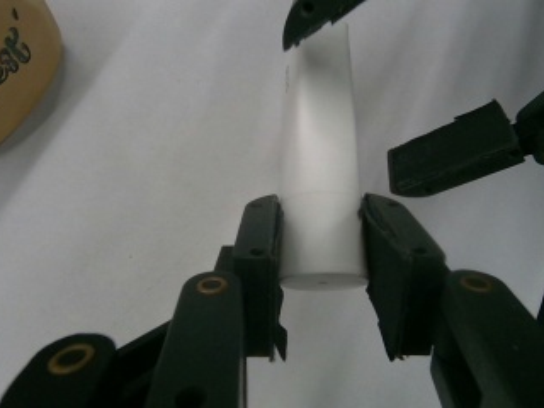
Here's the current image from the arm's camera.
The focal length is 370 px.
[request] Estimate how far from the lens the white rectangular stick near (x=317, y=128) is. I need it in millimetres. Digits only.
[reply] 89
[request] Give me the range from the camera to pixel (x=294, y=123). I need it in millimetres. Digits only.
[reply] 92
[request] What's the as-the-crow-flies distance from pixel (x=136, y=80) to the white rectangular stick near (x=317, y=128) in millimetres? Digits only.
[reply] 120
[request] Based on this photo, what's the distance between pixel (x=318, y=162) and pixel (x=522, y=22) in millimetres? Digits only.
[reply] 201
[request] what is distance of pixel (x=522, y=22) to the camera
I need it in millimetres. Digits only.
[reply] 204
